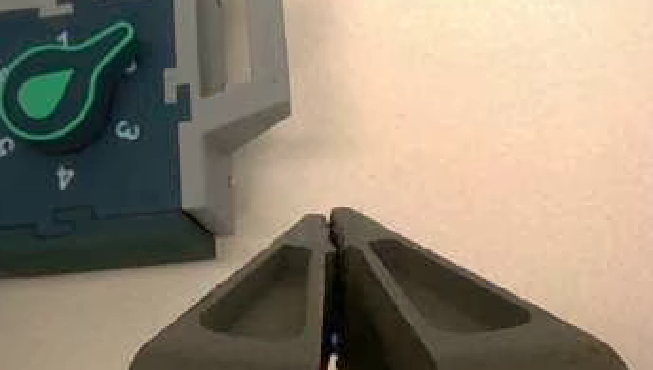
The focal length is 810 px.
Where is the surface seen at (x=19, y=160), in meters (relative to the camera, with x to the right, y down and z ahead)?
(-0.130, -0.011, 0.337)

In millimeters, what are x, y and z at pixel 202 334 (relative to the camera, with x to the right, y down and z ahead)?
(-13, 16, 88)

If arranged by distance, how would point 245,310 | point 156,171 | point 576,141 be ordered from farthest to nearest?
point 576,141 → point 156,171 → point 245,310

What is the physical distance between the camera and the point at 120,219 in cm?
33.0

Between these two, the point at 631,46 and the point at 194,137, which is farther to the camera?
the point at 631,46

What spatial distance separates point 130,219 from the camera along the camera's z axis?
0.330m

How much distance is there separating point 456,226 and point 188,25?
0.545 ft

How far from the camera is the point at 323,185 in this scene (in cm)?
41.9

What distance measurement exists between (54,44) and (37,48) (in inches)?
0.92

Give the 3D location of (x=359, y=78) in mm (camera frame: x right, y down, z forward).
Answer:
(17, -58, 430)

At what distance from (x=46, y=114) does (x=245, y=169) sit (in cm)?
12.6

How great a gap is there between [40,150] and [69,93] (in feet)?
0.100

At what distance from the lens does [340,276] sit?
125 mm

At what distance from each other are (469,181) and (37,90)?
0.214m

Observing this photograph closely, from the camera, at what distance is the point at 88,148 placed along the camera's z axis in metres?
0.336

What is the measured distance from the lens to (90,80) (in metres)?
0.321

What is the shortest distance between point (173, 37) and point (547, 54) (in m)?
0.200

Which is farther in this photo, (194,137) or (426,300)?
(194,137)

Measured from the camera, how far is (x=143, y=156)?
1.094 ft

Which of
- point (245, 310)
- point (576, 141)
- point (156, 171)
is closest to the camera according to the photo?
point (245, 310)

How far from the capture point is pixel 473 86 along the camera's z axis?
425mm

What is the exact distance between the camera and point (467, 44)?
0.430 m
